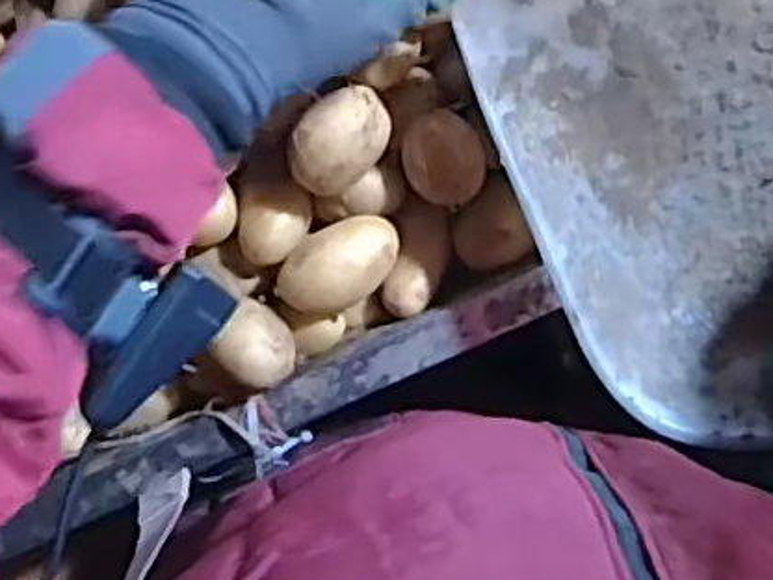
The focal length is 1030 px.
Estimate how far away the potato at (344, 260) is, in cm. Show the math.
Edges: (293, 311), (386, 218)
Real size ≈ 6.8 cm
Size in the image = √((386 − 293)² + (311 − 218)²) = 132 px
Depth = focal length × real size ÷ size in the image = 1030 × 6.8 ÷ 132 = 53.1 cm
